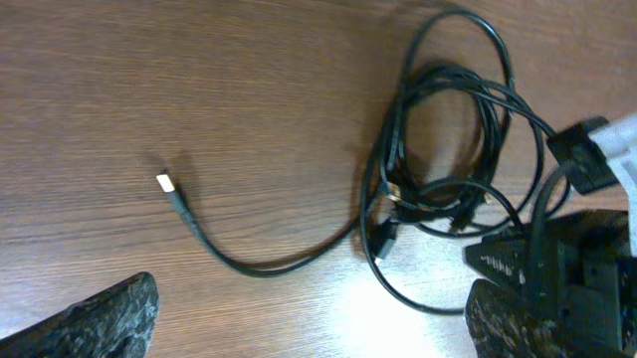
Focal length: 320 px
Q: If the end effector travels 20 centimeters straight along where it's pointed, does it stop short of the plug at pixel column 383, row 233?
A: no
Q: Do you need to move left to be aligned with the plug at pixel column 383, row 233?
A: no
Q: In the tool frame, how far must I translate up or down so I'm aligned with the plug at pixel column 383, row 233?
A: 9.4 centimeters down
